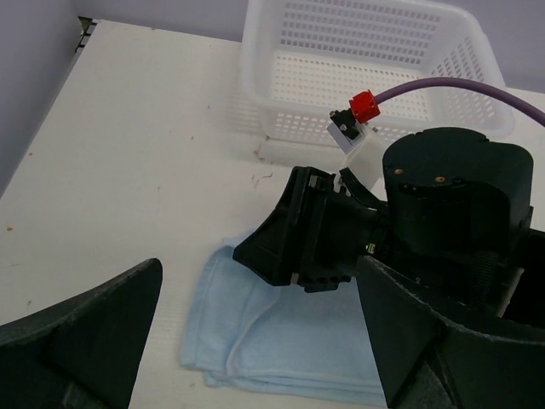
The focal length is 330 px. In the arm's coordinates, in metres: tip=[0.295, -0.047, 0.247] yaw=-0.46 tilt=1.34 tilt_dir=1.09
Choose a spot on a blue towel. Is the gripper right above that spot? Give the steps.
Blue towel: pixel (258, 336)
Going straight down, the gripper lands at: (244, 333)
Gap right in the image ≈ 0.015 m
Gap up in the image ≈ -0.003 m
Image right, in the arm's axes = (cos(yaw), sin(yaw)) = (cos(-0.46), sin(-0.46)) = (0.896, -0.444)
Image up, in the arm's axes = (-sin(yaw), cos(yaw)) = (0.444, 0.896)
Move = gap right * image right + gap up * image up = 0.015 * (0.896, -0.444) + (-0.003) * (0.444, 0.896) = (0.012, -0.009) m
Goal = tip + move = (0.295, -0.047) + (0.012, -0.009) = (0.307, -0.056) m
Distance to move = sqrt(0.012^2 + (-0.009)^2) = 0.015 m
Lined up (within 0.02 m)? 0.015 < 0.02, so yes
